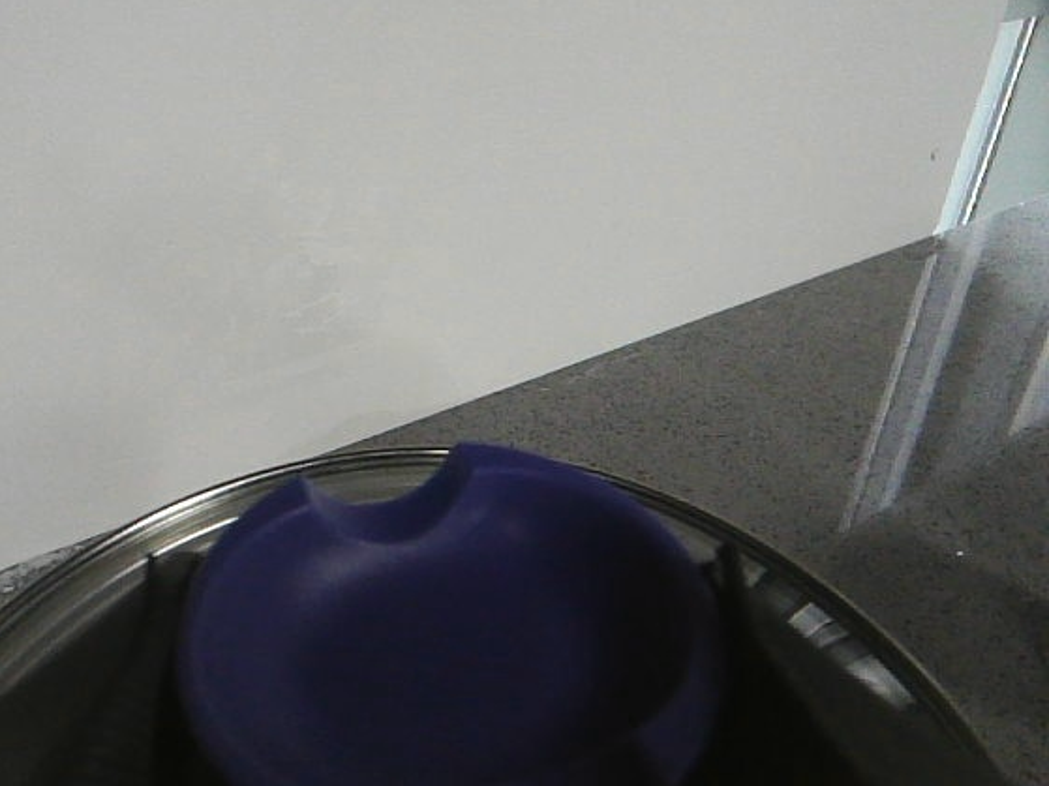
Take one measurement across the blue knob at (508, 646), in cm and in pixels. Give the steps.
Actual size ≈ 5.1 cm
Edges: (181, 646), (719, 646)
Size in the image = 719 − 181 = 538 px
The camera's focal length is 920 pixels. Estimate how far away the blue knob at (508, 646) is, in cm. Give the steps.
Distance = focal length × actual size ÷ size in the image = 920 × 5.1 ÷ 538 = 8.7 cm
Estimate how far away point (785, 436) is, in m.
0.47
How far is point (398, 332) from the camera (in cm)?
45.4
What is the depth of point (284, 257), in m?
0.40
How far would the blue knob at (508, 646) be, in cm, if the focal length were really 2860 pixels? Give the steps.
Distance = focal length × actual size ÷ size in the image = 2860 × 5.1 ÷ 538 = 27.1 cm
